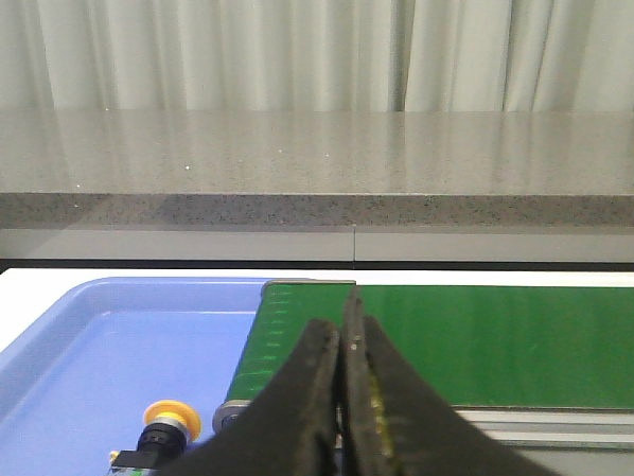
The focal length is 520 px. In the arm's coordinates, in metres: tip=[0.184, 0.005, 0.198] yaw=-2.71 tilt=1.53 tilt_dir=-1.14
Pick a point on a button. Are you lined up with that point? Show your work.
Button: pixel (159, 429)
Going straight down, the gripper lands: below the image
Offset right in the image ≈ -0.108 m
Offset up in the image ≈ 0.165 m
Image right, in the arm's axes = (cos(yaw), sin(yaw)) = (cos(-2.71), sin(-2.71)) = (-0.908, -0.418)
Image up, in the arm's axes = (-sin(yaw), cos(yaw)) = (0.418, -0.908)
Move = offset right × image right + offset up × image up = -0.108 × (-0.908, -0.418) + 0.165 × (0.418, -0.908) = (0.167, -0.105) m
New position = tip + move = (0.184, 0.005) + (0.167, -0.105) = (0.351, -0.100) m
Distance to move = √(0.167² + (-0.105)²) = 0.197 m
Lined up (within 0.02 m)? 0.197 ≥ 0.02, so no
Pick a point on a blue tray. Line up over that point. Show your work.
Blue tray: pixel (63, 350)
Going straight down, the gripper lands: below the image
Offset right in the image ≈ -0.229 m
Offset up in the image ≈ 0.286 m
Image right, in the arm's axes = (cos(yaw), sin(yaw)) = (cos(-2.71), sin(-2.71)) = (-0.908, -0.418)
Image up, in the arm's axes = (-sin(yaw), cos(yaw)) = (0.418, -0.908)
Move = offset right × image right + offset up × image up = -0.229 × (-0.908, -0.418) + 0.286 × (0.418, -0.908) = (0.327, -0.164) m
New position = tip + move = (0.184, 0.005) + (0.327, -0.164) = (0.511, -0.159) m
Distance to move = √(0.327² + (-0.164)²) = 0.366 m
Lined up already (within 0.02 m)? 0.366 ≥ 0.02, so no
